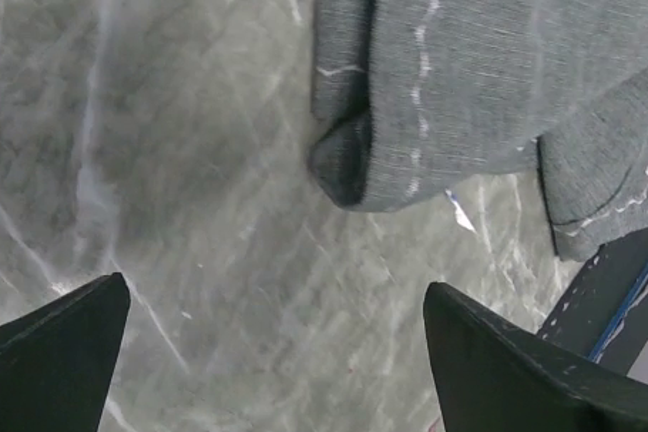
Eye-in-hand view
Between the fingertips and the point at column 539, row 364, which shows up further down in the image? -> the point at column 539, row 364
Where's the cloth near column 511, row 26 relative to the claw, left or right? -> right
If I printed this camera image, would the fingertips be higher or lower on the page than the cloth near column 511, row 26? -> lower
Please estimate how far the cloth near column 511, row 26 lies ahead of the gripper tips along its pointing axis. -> 0.121 m
